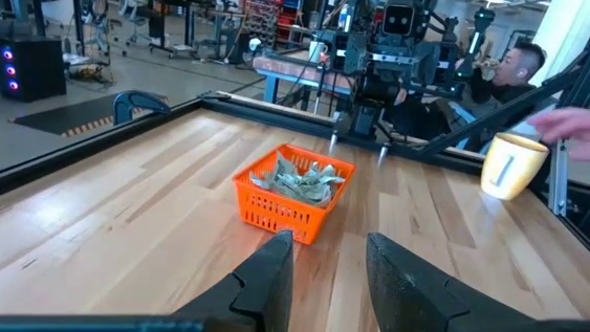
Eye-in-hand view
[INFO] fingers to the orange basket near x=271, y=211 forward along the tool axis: 24.3 cm
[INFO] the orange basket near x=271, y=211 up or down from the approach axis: down
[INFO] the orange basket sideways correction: left 4.5 cm
